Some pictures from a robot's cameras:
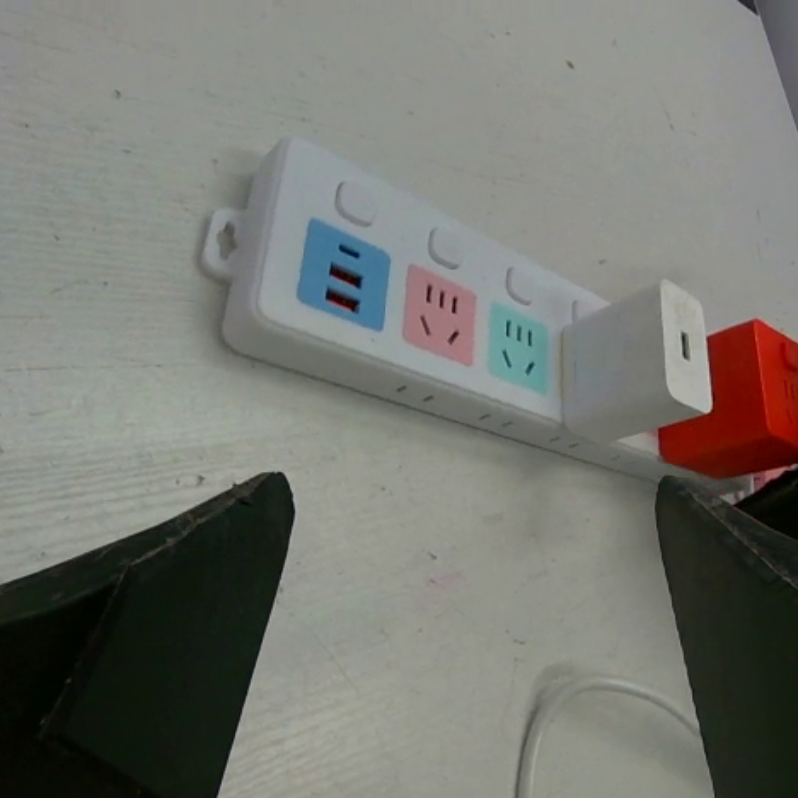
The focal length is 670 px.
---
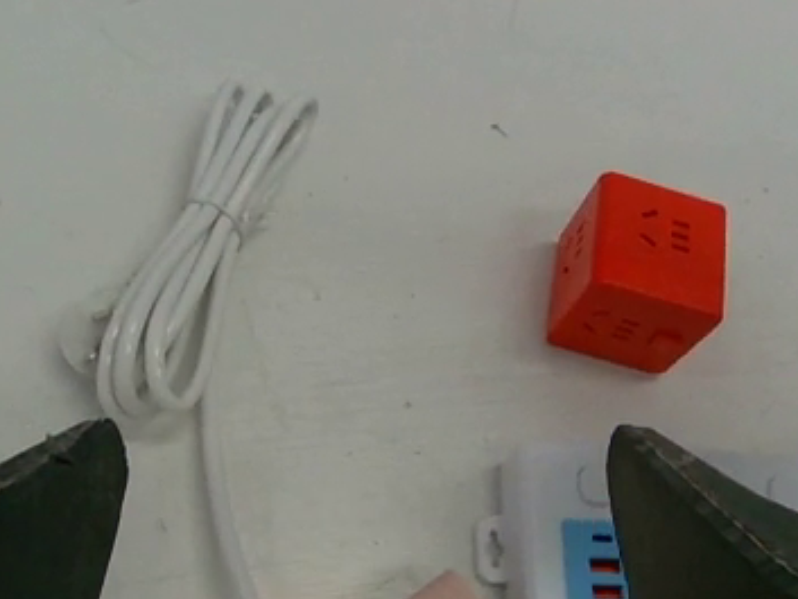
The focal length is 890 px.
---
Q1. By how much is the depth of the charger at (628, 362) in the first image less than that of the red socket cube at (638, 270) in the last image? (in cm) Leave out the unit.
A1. 9.1

